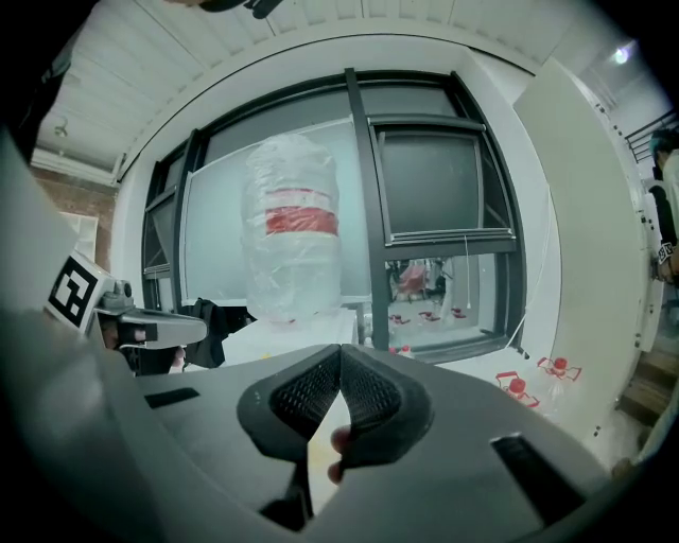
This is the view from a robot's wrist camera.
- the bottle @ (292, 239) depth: 0.32 m
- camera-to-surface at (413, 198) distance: 0.94 m
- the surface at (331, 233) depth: 0.38 m
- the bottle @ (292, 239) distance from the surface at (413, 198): 0.93 m
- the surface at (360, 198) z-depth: 0.93 m
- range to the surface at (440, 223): 0.93 m
